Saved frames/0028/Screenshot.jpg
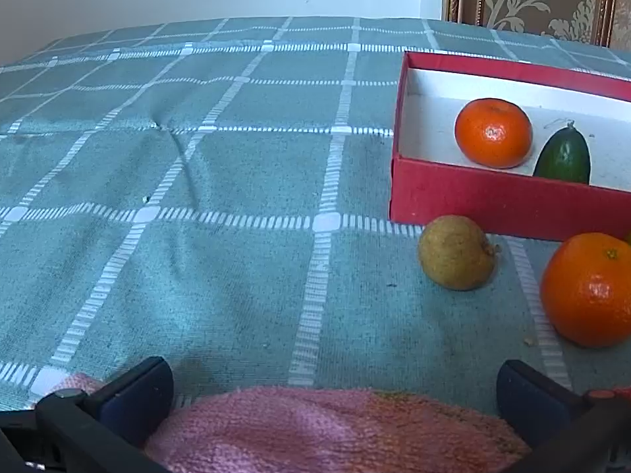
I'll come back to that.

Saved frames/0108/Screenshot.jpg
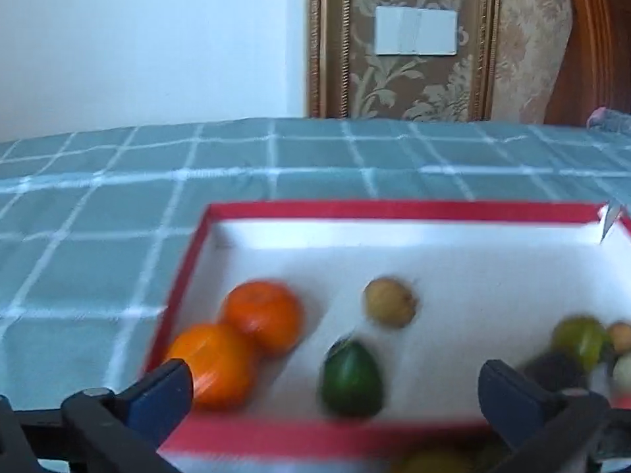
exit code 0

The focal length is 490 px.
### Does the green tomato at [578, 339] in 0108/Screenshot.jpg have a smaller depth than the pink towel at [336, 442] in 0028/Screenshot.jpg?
No.

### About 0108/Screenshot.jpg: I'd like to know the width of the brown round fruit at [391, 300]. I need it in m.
0.032

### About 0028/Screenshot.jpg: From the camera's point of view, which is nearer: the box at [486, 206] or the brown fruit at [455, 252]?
brown fruit

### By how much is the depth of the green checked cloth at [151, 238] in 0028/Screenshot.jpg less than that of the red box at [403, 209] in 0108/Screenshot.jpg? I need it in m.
0.129

